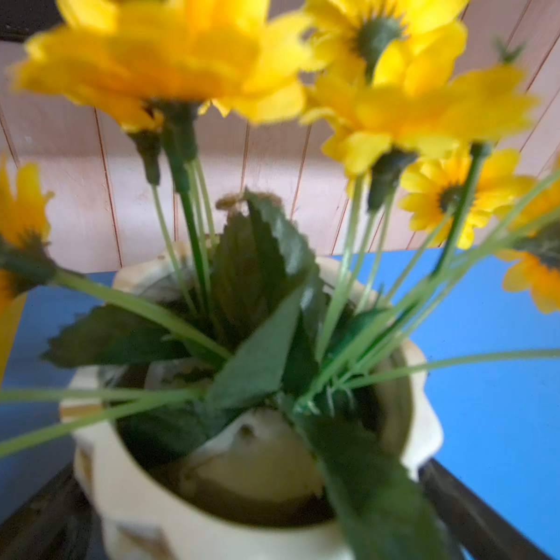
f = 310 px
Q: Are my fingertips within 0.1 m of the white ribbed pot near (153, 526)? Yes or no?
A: yes
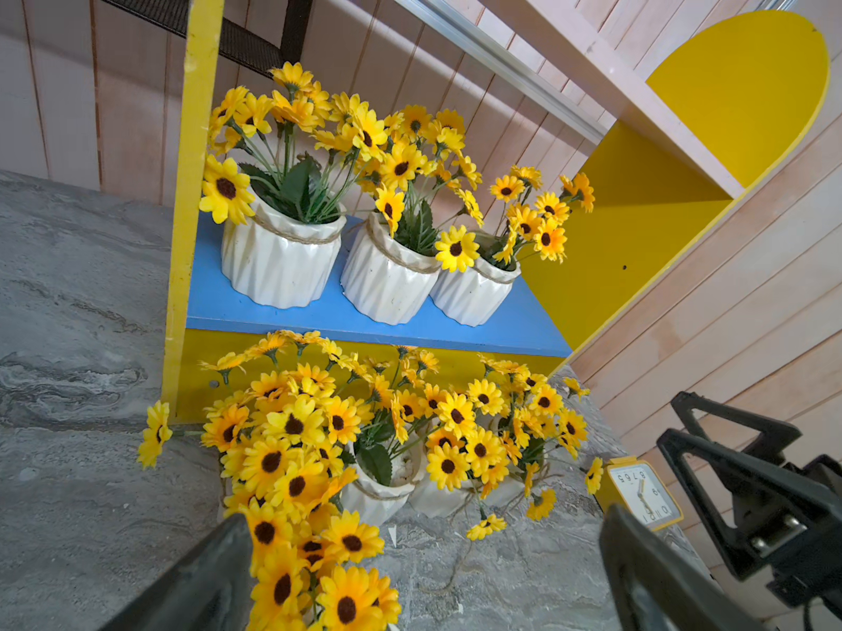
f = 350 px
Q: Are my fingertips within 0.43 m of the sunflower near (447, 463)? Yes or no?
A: yes
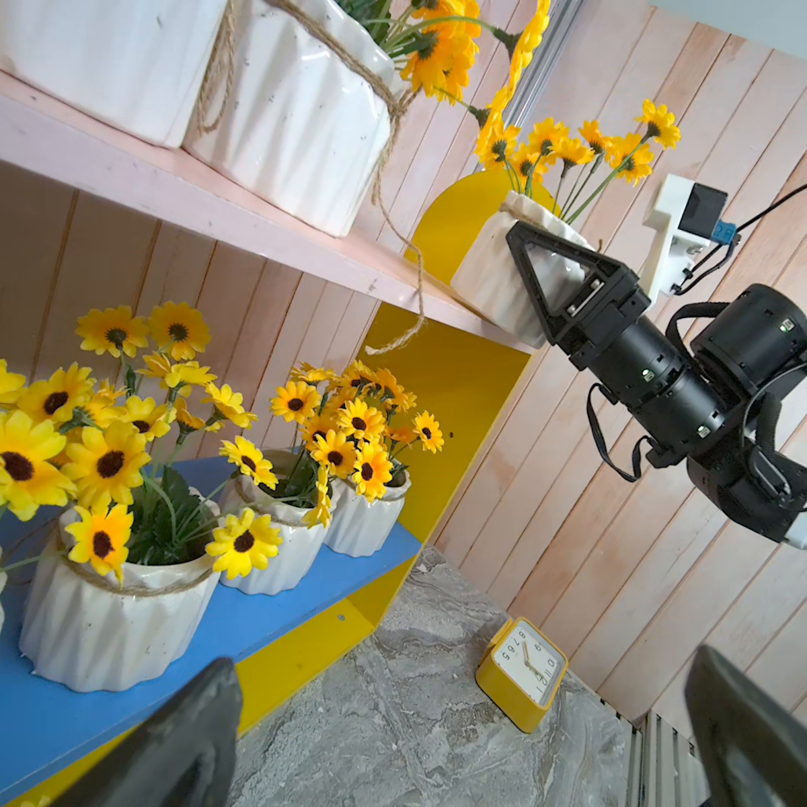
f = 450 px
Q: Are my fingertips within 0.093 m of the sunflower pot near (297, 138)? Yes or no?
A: no
